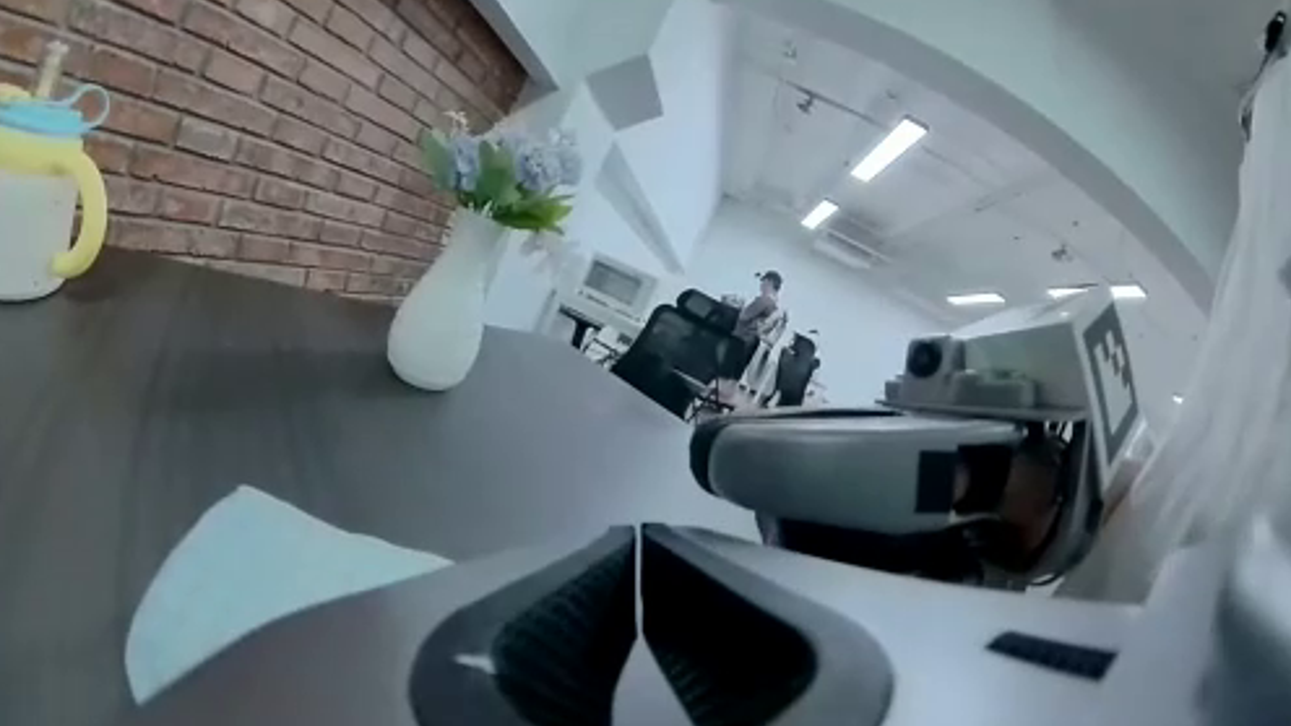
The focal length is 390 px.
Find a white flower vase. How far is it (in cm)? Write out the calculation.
Position in the image: (435, 334)
Opposite edges: (416, 285), (482, 317)
Size in the image = √((482 - 416)² + (317 - 285)²) = 73 px
Real size ≈ 8.0 cm
Depth = focal length × real size / size in the image = 390 × 8.0 / 73 = 42.7 cm
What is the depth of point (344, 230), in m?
0.803
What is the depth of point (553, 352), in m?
0.799
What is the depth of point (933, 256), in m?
4.523
